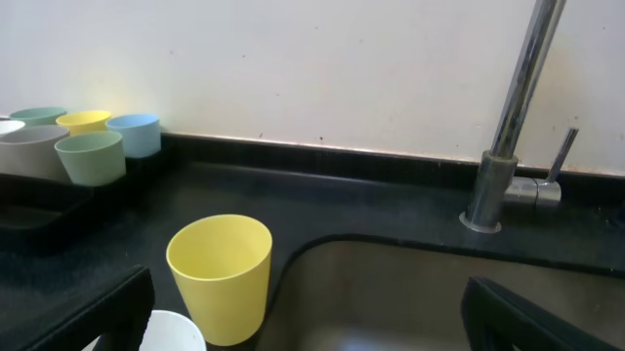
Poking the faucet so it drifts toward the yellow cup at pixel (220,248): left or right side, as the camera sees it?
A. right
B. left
A
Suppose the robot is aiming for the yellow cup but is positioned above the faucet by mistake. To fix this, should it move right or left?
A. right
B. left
B
